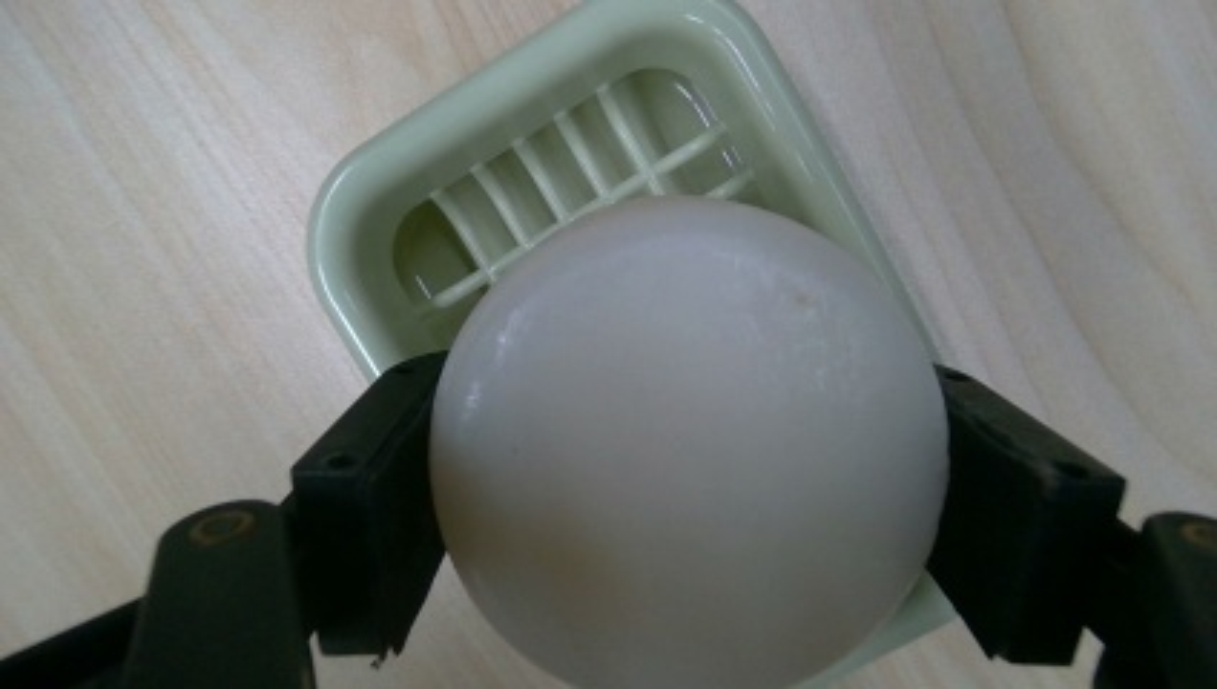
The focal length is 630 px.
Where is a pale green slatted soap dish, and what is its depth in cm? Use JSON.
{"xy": [641, 104], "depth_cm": 11.6}
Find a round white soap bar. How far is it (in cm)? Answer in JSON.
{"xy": [690, 423], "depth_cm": 7.2}
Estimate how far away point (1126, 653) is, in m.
0.06
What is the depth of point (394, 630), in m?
0.07
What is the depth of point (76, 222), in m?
0.14
